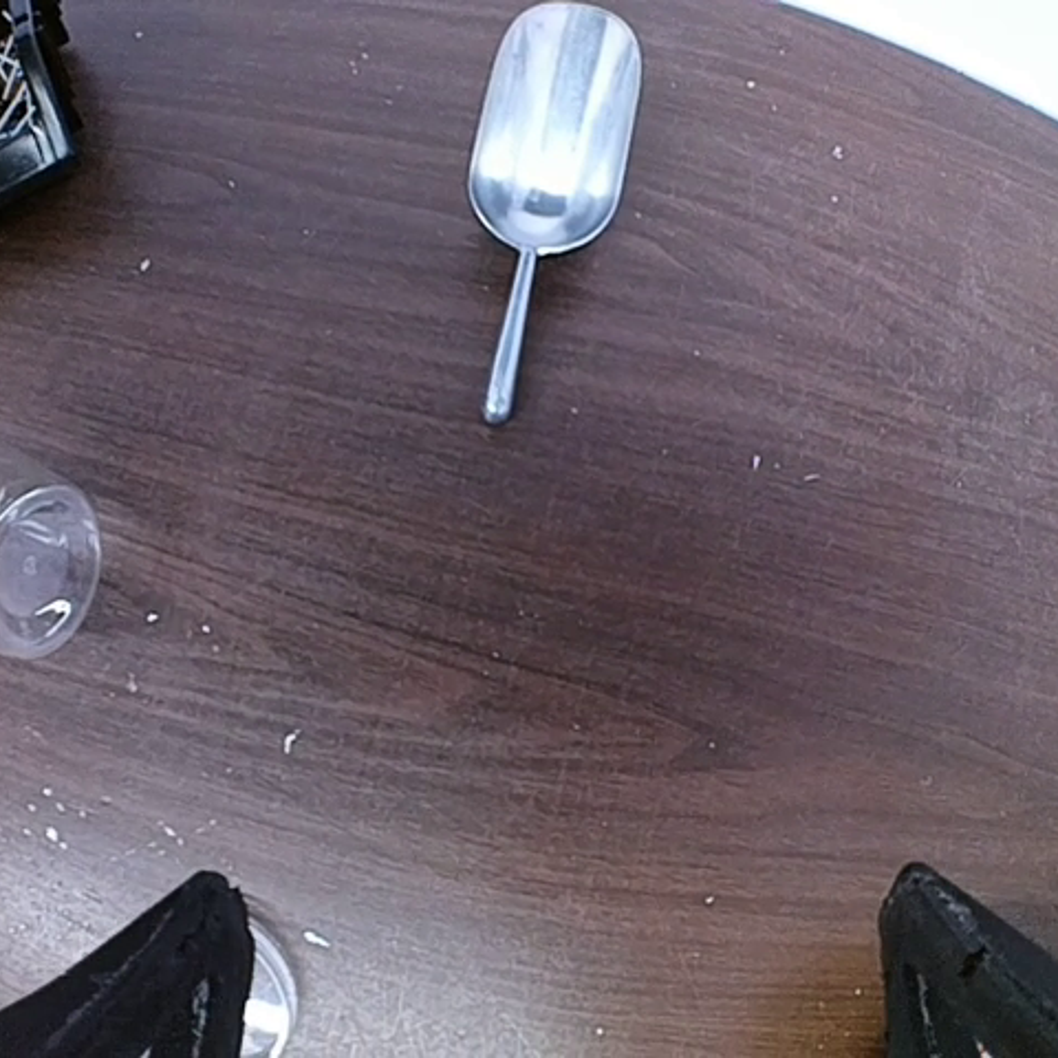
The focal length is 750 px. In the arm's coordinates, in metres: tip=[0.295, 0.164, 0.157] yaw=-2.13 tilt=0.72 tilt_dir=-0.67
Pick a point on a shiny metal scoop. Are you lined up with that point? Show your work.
Shiny metal scoop: pixel (567, 76)
Spot straight below the gripper: (518, 825)
Offset right in the picture ≈ 0.014 m
Offset up in the picture ≈ 0.262 m
Picture right, in the arm's axes = (cos(yaw), sin(yaw)) = (cos(-2.13), sin(-2.13)) = (-0.531, -0.848)
Picture up, in the arm's axes = (-sin(yaw), cos(yaw)) = (0.848, -0.531)
Move = offset right × picture right + offset up × picture up = 0.014 × (-0.531, -0.848) + 0.262 × (0.848, -0.531) = (0.215, -0.151) m
Goal = tip + move = (0.295, 0.164) + (0.215, -0.151) = (0.510, 0.013) m
Distance to move = √(0.215² + (-0.151)²) = 0.263 m
Lined up (within 0.02 m)? 0.263 ≥ 0.02, so no
